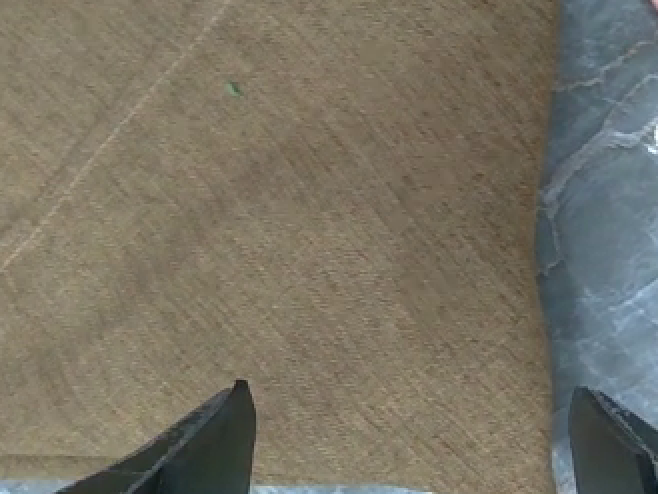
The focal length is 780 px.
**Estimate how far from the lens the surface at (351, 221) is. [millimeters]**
Roughly 212 millimeters.

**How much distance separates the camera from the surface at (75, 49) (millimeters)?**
Roughly 246 millimeters.

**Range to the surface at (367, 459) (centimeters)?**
Roughly 21.2 centimeters.

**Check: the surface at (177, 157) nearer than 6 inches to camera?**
No.

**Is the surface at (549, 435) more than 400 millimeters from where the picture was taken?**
No.

